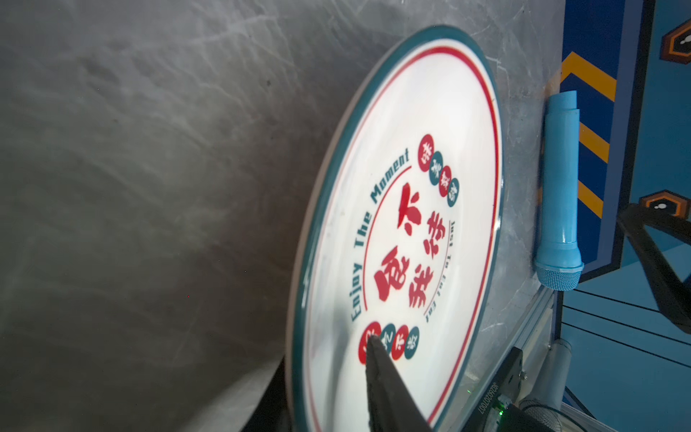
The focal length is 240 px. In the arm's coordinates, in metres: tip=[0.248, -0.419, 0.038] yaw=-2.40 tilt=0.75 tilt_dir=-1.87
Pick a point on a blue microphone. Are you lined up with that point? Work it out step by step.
Blue microphone: at (559, 194)
Where the gripper would land if lowered straight down: (333, 350)
Error right in the image ≈ 0.354 m
Error up in the image ≈ 0.046 m
Image right, in the arm's axes = (cos(yaw), sin(yaw)) = (cos(-2.40), sin(-2.40)) = (-0.737, -0.675)
Image up, in the arm's axes = (-sin(yaw), cos(yaw)) = (0.675, -0.737)
Move = error right × image right + error up × image up = 0.354 × (-0.737, -0.675) + 0.046 × (0.675, -0.737) = (-0.230, -0.273) m
New position = tip + move = (0.248, -0.419) + (-0.230, -0.273) = (0.018, -0.692) m
Distance to move = √((-0.230)² + (-0.273)²) = 0.357 m
Lined up (within 0.02 m)? 0.357 ≥ 0.02, so no
